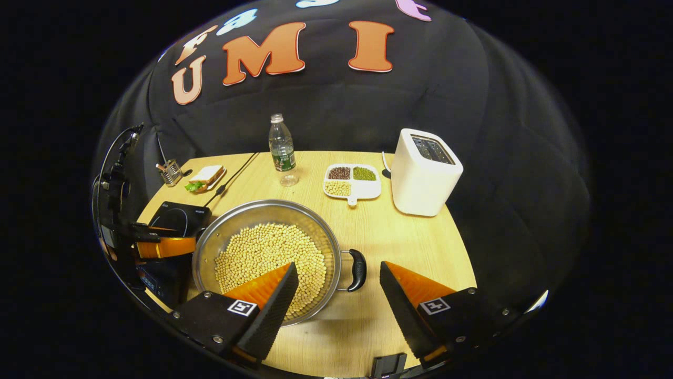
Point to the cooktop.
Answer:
[179, 216]

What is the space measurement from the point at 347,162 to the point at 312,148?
0.23 metres

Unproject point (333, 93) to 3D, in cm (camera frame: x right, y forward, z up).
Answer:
(0.1, 50.4, 45.6)

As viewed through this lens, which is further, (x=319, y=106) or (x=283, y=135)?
(x=319, y=106)

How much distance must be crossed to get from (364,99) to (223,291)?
2.432ft

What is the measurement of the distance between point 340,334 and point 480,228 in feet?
2.57

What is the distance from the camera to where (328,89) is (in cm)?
48.9

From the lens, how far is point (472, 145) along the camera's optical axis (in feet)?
1.85

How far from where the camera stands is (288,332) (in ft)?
0.64

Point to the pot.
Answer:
(252, 213)

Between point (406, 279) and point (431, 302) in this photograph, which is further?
point (406, 279)

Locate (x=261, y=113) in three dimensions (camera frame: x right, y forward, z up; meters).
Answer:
(-0.288, 0.567, 0.421)

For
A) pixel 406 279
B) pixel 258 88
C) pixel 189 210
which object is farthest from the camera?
pixel 258 88

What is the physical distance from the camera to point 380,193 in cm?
43.2

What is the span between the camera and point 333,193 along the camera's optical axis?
422 mm

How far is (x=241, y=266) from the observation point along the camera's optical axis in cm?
26.7

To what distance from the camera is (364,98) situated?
510mm

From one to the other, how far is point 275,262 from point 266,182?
0.31 meters

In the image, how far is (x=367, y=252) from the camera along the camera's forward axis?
30.7cm
